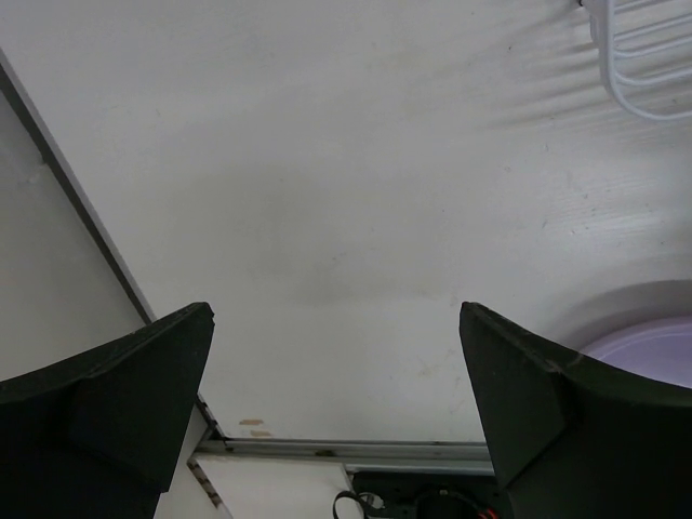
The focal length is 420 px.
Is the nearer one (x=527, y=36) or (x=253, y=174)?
(x=527, y=36)

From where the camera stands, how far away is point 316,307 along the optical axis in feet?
1.165

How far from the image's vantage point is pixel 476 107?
249mm

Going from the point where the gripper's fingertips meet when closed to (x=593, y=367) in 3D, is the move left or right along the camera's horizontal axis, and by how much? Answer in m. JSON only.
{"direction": "right", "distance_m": 0.055}

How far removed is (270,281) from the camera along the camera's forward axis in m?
0.353

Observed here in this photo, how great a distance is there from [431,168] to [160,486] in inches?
8.99

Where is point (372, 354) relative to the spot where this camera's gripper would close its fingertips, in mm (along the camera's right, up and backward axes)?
(26, -60, -217)

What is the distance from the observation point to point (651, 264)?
0.270 meters

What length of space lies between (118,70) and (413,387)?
337 millimetres

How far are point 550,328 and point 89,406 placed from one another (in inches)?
12.05

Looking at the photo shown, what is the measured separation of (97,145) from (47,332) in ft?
0.623

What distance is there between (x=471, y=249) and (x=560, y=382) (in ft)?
0.738

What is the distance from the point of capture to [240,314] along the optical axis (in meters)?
0.380

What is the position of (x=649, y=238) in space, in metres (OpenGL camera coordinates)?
(0.188, 0.017, -0.263)

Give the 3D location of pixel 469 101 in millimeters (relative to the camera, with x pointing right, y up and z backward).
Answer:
(71, 97, -248)

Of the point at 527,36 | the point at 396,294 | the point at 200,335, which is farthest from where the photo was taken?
the point at 396,294

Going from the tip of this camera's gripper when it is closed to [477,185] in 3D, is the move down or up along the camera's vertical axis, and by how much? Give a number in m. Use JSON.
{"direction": "up", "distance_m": 0.068}

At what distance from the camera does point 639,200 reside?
0.253 m

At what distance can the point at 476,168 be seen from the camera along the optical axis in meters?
0.267

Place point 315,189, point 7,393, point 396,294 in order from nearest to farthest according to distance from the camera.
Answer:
point 7,393 → point 315,189 → point 396,294

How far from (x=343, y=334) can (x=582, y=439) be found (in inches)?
11.75

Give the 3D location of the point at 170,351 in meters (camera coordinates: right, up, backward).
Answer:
(-0.049, -0.024, -0.115)

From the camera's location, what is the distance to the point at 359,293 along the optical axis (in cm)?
33.7

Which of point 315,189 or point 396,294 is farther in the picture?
point 396,294

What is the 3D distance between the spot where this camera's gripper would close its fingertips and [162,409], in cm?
6.2

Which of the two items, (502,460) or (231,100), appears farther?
(231,100)

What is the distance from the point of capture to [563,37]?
22.2cm
